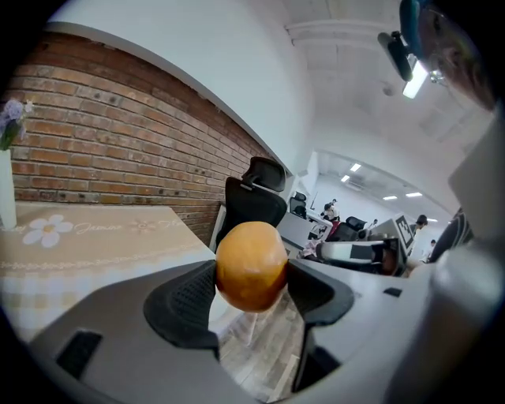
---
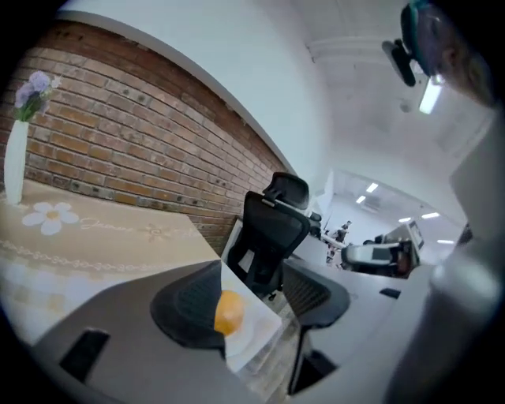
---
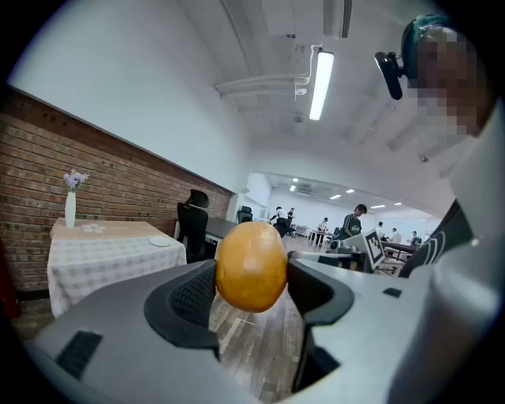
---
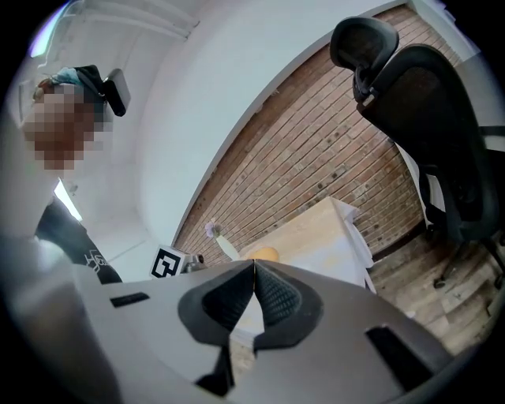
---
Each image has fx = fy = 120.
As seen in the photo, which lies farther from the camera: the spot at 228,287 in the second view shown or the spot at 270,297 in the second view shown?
The spot at 270,297 in the second view shown sits farther back.
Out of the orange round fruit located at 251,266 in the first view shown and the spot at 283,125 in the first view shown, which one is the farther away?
The spot at 283,125 in the first view shown is further.
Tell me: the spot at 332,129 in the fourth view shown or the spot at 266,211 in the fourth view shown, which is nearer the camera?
Should be the spot at 332,129 in the fourth view shown.
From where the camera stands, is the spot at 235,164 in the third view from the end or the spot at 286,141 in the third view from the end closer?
That's the spot at 235,164 in the third view from the end.
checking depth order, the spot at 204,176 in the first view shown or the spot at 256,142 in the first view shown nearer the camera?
Looks like the spot at 204,176 in the first view shown.
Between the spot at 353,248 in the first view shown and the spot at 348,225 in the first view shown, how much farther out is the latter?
Looks like 129.7 cm.
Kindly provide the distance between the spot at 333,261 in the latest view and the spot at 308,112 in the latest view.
Best guess: 79.7 cm.
